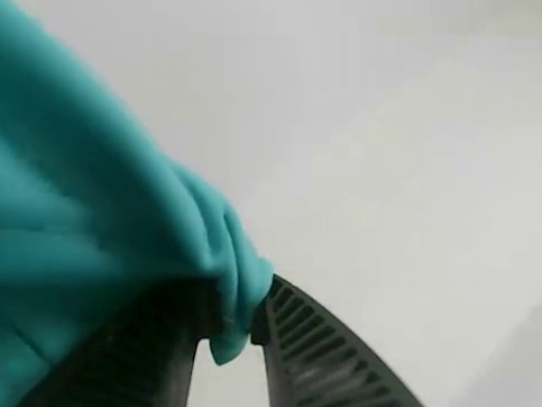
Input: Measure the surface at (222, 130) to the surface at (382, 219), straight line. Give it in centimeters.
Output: Approximately 23.2 centimeters.
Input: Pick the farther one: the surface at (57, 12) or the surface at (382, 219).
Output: The surface at (382, 219) sits farther back.
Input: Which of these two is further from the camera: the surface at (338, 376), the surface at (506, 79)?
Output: The surface at (506, 79), it's more distant.
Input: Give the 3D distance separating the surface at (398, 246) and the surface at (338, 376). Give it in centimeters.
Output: 55.7 centimeters
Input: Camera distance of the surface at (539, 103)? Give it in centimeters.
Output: Approximately 69.7 centimeters.
